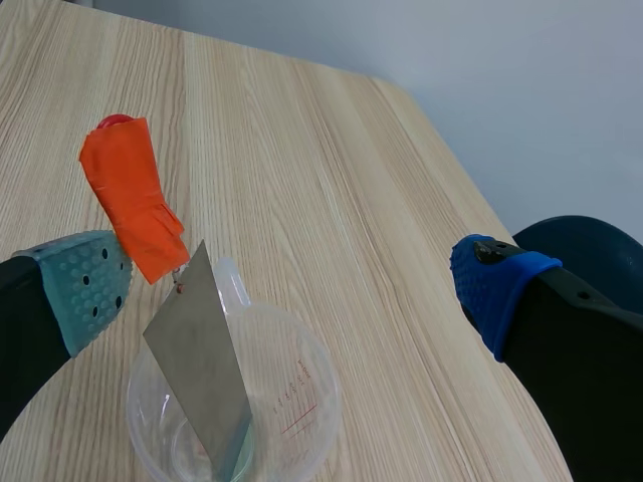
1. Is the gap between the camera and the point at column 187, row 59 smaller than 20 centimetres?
No.
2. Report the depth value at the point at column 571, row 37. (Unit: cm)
Around 59.8 centimetres.
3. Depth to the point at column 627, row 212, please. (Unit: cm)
72.1 centimetres.
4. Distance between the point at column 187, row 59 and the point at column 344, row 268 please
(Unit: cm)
It's about 37.1 centimetres.
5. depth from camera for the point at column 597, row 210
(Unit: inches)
Close to 29.0 inches.
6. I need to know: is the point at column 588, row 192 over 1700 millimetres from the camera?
No.
